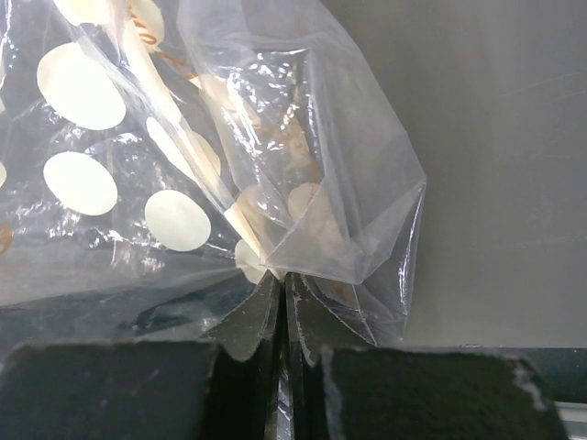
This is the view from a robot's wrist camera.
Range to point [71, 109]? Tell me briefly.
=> Depth: 16.0 cm.
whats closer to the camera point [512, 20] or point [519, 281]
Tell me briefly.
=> Closer: point [512, 20]
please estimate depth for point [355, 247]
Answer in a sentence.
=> I'd estimate 15.1 cm.
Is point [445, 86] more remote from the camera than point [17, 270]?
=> no
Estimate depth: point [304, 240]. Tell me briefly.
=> Looks like 14.9 cm.
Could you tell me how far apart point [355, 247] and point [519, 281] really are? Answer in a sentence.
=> My estimate is 6.2 cm.
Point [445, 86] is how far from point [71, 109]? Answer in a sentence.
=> They're about 15.7 cm apart.
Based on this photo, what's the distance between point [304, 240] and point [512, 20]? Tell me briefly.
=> Around 10.2 cm, point to point.
